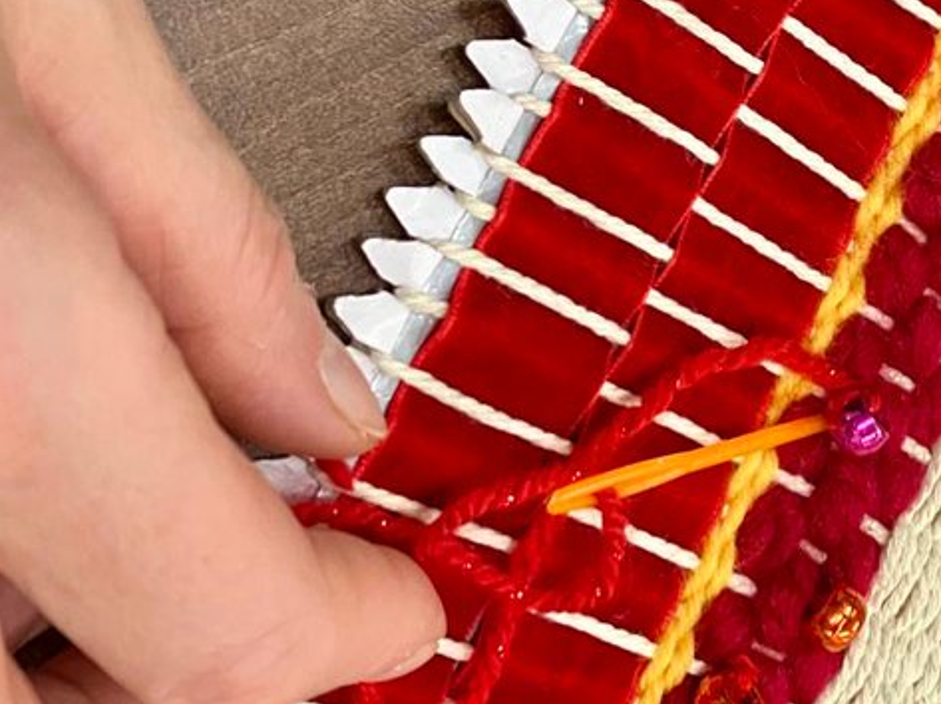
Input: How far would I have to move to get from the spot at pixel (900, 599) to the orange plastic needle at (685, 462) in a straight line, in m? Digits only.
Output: 0.046
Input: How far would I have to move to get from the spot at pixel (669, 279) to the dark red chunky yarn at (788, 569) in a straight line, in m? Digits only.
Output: 0.051
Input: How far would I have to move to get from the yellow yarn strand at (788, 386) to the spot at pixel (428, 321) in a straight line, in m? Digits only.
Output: 0.060
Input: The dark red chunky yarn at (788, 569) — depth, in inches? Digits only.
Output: 18.5
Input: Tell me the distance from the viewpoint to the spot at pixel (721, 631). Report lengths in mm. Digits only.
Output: 461
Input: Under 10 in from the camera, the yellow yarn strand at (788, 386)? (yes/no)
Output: no
